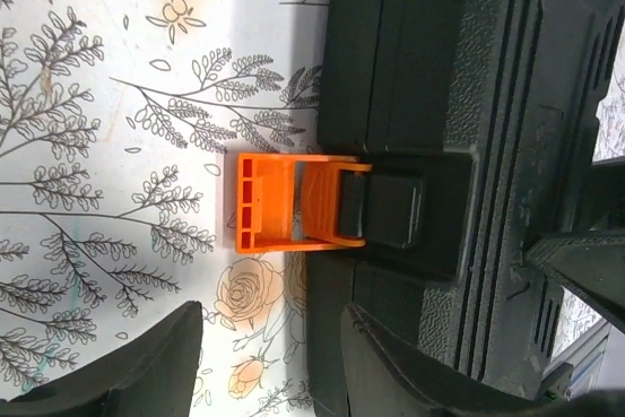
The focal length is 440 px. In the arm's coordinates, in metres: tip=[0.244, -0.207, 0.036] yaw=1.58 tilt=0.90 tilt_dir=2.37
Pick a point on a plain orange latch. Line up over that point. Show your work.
Plain orange latch: at (267, 175)
Going straight down, the gripper lands at: (224, 289)
Offset right in the picture ≈ 0.015 m
Offset up in the picture ≈ 0.043 m
Picture right, in the arm's axes = (cos(yaw), sin(yaw)) = (cos(1.58), sin(1.58)) = (-0.009, 1.000)
Picture up, in the arm's axes = (-sin(yaw), cos(yaw)) = (-1.000, -0.009)
Move = offset right × picture right + offset up × picture up = 0.015 × (-0.009, 1.000) + 0.043 × (-1.000, -0.009) = (-0.043, 0.015) m
New position = tip + move = (0.244, -0.207) + (-0.043, 0.015) = (0.201, -0.192) m
Length of the move = √((-0.043)² + 0.015²) = 0.046 m
Already lined up (within 0.02 m)? 0.046 ≥ 0.02, so no
